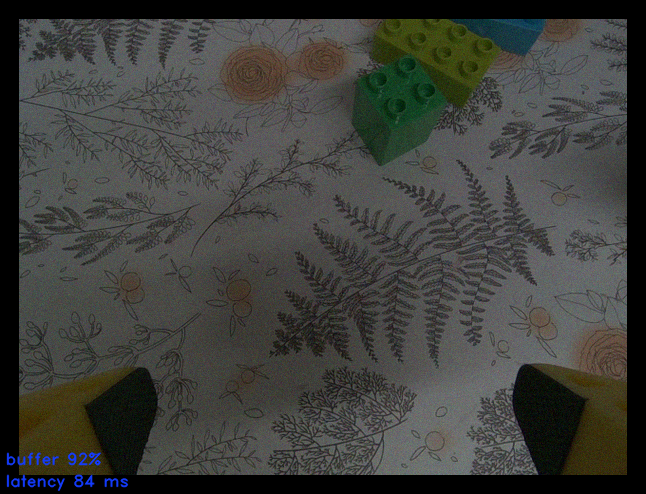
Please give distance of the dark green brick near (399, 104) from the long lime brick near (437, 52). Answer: 52 millimeters
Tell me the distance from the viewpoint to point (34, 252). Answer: 198 millimeters
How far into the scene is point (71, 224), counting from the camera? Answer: 201 millimeters
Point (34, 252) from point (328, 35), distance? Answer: 209 millimeters
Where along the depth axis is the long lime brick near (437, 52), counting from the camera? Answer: 197 millimeters
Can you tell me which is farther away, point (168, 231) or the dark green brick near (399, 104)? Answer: point (168, 231)
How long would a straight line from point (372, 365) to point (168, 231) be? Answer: 129 millimeters
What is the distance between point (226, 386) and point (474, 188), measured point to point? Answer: 167 millimeters
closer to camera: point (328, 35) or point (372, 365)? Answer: point (372, 365)
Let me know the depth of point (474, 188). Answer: 204 millimeters
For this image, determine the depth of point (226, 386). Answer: 182 millimeters
